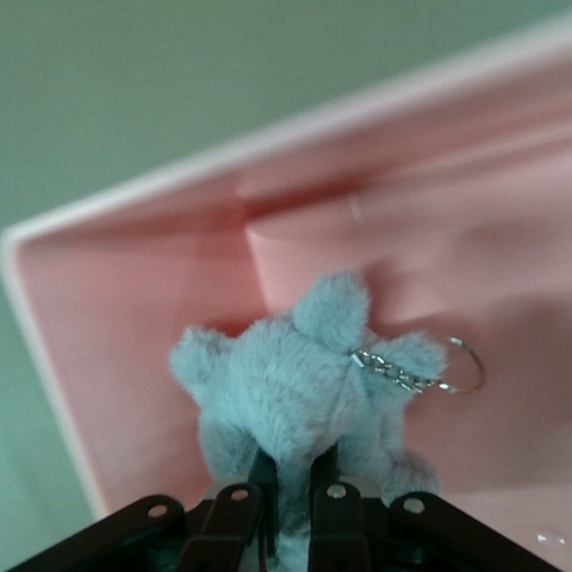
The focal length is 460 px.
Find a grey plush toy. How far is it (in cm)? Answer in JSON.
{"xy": [283, 390], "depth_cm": 13.8}
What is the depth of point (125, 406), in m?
0.16
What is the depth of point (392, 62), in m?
0.16
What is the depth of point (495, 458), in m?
0.18
